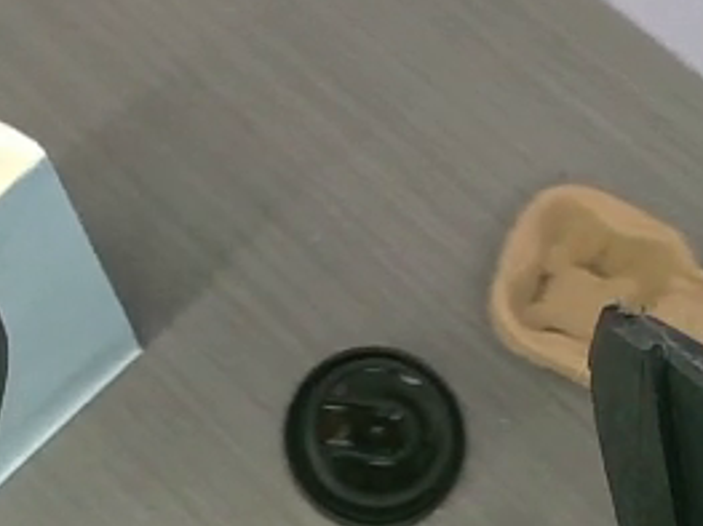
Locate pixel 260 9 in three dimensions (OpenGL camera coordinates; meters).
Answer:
(-0.061, 0.170, -0.692)

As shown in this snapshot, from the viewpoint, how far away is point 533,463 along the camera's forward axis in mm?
601

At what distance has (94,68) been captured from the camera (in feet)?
2.197

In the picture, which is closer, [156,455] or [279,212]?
[156,455]

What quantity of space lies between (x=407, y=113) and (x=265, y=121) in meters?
0.091

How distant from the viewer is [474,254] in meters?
0.642

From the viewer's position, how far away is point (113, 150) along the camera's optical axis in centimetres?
65.1

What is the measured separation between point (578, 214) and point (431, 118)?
0.406 ft

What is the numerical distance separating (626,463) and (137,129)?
55.3 cm

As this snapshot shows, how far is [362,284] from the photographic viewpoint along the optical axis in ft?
2.072

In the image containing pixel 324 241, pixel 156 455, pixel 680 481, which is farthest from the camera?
pixel 324 241

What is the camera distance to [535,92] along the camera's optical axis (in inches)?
26.93

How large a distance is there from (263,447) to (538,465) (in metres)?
0.156

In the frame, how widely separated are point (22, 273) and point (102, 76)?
25.9cm

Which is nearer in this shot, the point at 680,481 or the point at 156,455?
the point at 680,481

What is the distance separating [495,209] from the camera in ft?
2.145

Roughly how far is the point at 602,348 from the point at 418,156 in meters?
0.512

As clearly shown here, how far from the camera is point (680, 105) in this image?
687 mm

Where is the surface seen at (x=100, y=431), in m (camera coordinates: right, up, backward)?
(-0.142, -0.094, -0.592)

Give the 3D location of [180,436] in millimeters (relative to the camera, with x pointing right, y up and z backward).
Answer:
(-97, -97, -594)

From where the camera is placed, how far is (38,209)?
42.2 centimetres

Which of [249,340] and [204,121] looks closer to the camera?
[249,340]

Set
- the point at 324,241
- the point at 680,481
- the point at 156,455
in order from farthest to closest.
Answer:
1. the point at 324,241
2. the point at 156,455
3. the point at 680,481
